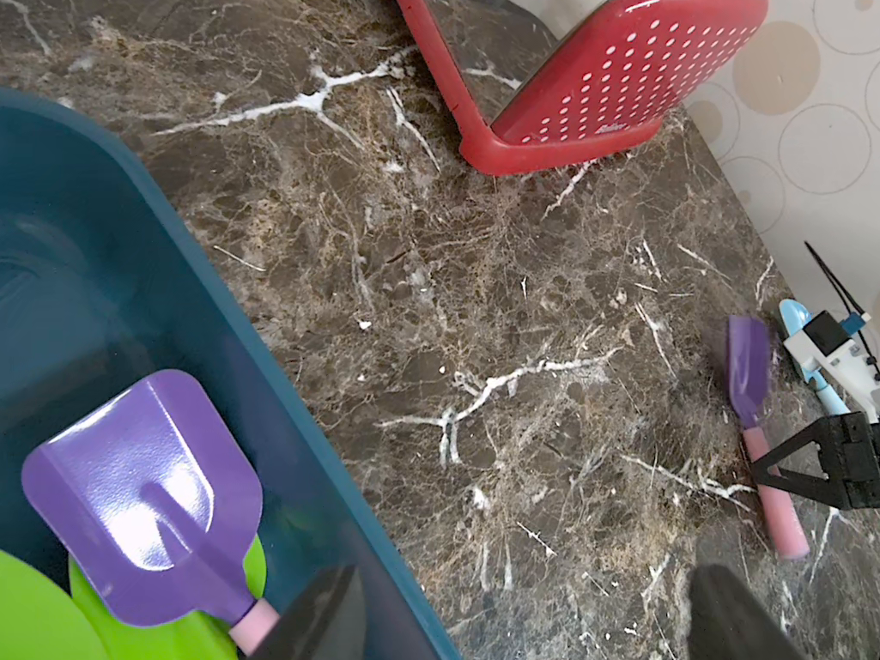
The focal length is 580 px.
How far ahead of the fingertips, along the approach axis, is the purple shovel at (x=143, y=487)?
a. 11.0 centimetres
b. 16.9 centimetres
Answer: a
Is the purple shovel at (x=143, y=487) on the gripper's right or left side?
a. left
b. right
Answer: a
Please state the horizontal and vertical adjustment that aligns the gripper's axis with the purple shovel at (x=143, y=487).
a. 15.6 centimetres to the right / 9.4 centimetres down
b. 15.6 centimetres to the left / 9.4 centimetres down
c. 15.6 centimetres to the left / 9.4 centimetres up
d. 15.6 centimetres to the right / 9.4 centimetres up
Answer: b
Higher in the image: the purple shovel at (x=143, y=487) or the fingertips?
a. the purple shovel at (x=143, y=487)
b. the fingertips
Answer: a
